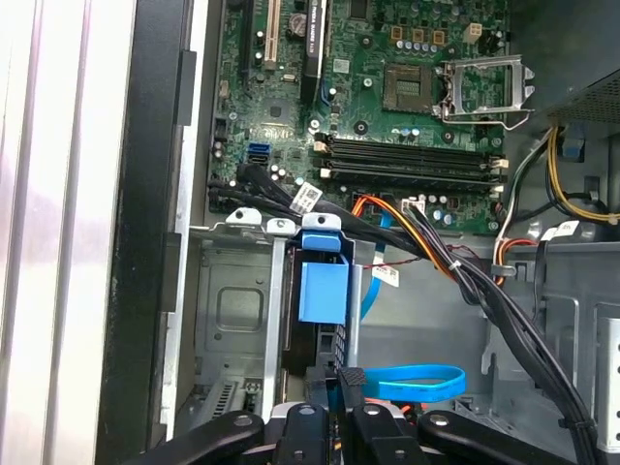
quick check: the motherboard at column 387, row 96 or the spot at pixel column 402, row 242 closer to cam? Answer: the spot at pixel column 402, row 242
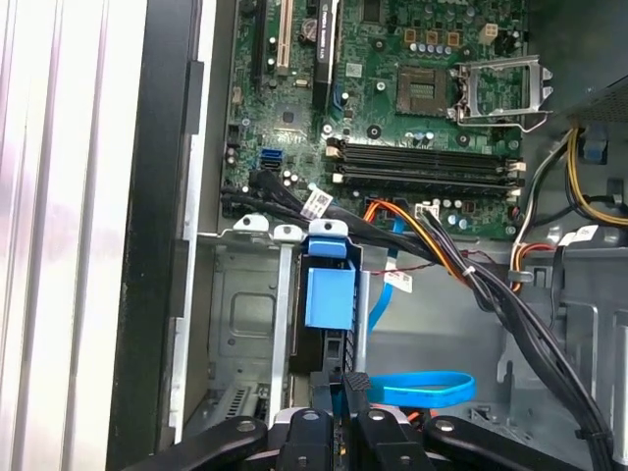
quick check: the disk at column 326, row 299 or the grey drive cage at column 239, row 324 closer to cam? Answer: the disk
